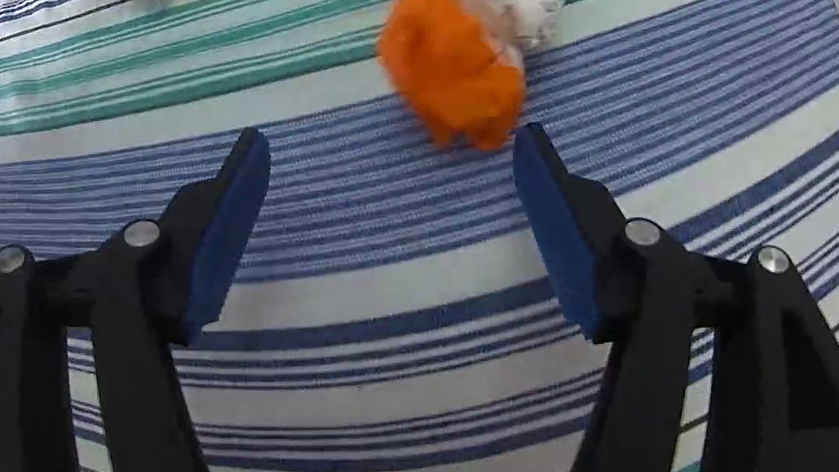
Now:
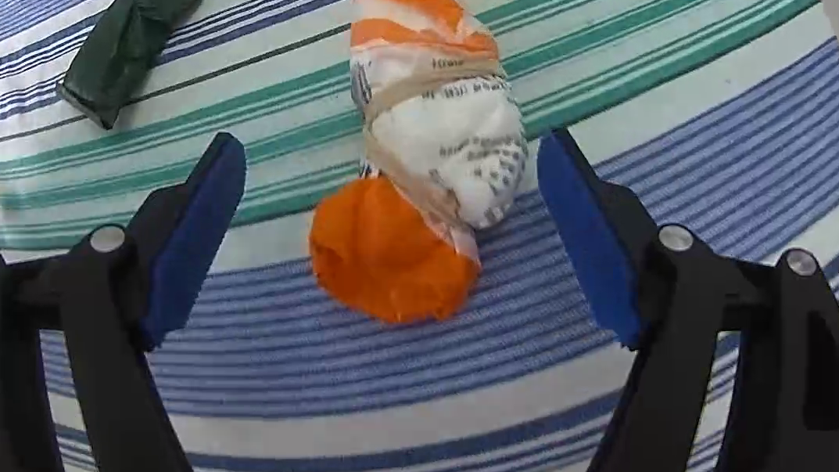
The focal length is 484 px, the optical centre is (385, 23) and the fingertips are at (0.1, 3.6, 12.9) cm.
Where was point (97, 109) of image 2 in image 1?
out of view
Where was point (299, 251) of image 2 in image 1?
[343, 100]
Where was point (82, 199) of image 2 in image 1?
[109, 74]
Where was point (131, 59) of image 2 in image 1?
out of view
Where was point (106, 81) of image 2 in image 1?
out of view
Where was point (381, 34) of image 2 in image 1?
out of view
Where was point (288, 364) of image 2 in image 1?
[325, 212]
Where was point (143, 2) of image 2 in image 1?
out of view
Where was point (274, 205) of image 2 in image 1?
[322, 58]
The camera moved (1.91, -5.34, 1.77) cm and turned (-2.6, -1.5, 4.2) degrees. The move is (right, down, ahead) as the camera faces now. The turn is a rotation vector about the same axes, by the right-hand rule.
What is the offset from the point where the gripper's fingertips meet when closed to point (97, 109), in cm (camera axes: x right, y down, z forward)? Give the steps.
Match in image 1: out of view, so can't triangulate
Depth ≈ 17.0 cm
Right of the camera ≈ -11.8 cm
Down from the camera ≈ 3.5 cm
From the fingertips = (right, down, depth) − fingertips = (-11.8, 3.5, 17.0) − (0.1, 3.6, 12.9) = (-11.9, -0.1, 4.1) cm
Between the fingers? no
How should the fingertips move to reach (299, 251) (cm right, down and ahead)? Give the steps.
Match in image 1: (343, 100)
Lens distortion: too large to triangulate
Depth ≈ 13.8 cm
Right of the camera ≈ -2.7 cm
Down from the camera ≈ 7.1 cm
From the fingertips = (right, down, depth) − fingertips = (-2.7, 7.1, 13.8) − (0.1, 3.6, 12.9) = (-2.8, 3.5, 0.9) cm
Between the fingers? no
